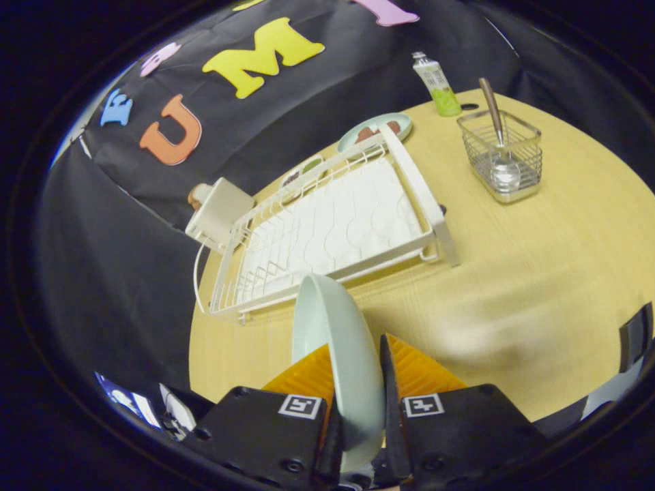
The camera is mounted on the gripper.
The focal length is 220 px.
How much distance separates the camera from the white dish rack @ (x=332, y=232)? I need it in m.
~0.365 m
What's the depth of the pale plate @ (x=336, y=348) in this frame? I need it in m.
~0.092 m
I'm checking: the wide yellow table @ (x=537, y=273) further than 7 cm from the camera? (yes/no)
yes
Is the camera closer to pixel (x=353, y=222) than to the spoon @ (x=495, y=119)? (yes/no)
no
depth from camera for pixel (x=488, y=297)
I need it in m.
~0.172 m
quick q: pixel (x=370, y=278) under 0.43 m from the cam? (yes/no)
yes
